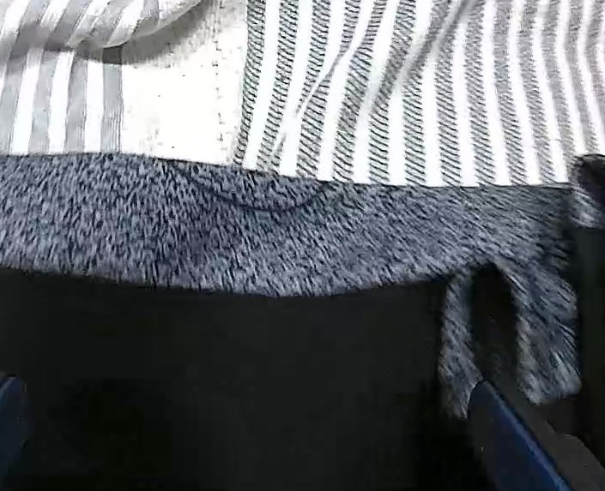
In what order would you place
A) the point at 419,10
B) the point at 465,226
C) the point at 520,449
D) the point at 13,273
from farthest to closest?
the point at 419,10 > the point at 465,226 > the point at 13,273 > the point at 520,449

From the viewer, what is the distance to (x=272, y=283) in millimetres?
148

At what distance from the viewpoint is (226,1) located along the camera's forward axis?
198mm

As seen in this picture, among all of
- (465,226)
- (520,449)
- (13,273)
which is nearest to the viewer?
(520,449)

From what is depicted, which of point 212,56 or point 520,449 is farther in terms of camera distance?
point 212,56

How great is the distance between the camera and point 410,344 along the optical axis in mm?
143

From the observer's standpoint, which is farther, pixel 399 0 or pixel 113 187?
pixel 399 0

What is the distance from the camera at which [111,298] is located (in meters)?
0.132

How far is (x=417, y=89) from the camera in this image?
0.642ft

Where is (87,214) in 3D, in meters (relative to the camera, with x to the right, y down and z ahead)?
(-0.055, -0.008, 0.128)

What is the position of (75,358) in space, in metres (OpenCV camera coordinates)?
(-0.056, 0.029, 0.124)

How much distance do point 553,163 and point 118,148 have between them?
0.166 m

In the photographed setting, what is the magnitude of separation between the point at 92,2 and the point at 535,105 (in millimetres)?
178

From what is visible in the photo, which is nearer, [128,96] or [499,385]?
[499,385]

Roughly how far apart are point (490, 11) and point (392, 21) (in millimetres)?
50

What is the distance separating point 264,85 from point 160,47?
0.044 m

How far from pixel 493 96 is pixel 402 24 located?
4.8 centimetres

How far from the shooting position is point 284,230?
154 millimetres

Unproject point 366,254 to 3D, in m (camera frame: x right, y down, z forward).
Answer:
(0.018, 0.003, 0.153)

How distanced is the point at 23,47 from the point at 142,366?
0.126m

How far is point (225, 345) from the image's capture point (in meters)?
0.136

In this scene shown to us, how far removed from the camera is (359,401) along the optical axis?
0.136m

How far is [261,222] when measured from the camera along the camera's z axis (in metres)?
0.152
